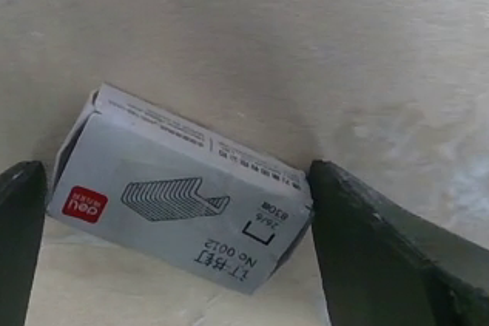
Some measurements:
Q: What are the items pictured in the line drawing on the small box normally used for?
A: They are staples, normally used in a stapler to fasten sheets of paper together.
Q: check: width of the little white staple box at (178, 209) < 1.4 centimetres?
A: nope
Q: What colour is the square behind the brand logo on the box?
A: Red
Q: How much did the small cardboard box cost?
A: The photo doesn't show what the box cost, so I can't tell.
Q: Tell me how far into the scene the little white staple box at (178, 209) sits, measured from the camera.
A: 14 centimetres from the camera.
